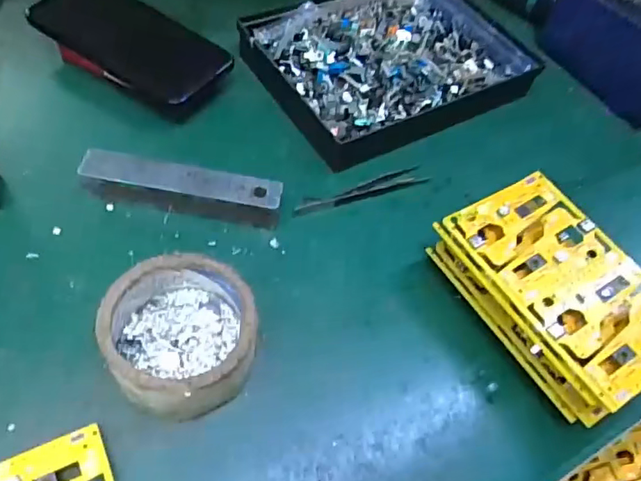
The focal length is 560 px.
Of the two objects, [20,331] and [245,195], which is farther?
[245,195]

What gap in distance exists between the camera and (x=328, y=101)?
461mm

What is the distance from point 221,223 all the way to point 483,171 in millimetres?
221

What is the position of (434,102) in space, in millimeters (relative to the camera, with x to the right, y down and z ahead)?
(94, -114, 461)

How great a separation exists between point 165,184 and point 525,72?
33.5cm

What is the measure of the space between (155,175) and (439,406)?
24.3 centimetres

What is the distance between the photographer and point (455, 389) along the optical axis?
1.151 ft

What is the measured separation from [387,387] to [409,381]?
0.58 inches

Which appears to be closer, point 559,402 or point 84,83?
point 559,402

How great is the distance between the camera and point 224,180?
390 mm

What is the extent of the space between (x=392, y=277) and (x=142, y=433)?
0.19 metres

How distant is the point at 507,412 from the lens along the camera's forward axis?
0.35m

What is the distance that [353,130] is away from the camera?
1.457ft

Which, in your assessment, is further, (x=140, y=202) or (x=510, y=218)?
(x=140, y=202)

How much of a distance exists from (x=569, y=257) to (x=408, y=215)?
121mm

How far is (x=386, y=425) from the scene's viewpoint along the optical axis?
333 millimetres

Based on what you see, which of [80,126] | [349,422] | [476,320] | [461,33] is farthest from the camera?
[461,33]

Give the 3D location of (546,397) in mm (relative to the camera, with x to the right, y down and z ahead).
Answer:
(138, 97, 341)

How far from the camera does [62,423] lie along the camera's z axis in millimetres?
311

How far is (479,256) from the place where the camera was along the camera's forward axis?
34.6 centimetres

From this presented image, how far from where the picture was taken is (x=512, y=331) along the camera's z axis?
35.2cm

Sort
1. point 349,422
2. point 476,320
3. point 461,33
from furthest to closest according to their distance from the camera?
point 461,33 > point 476,320 > point 349,422

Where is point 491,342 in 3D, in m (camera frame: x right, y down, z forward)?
(0.111, 0.067, 0.363)
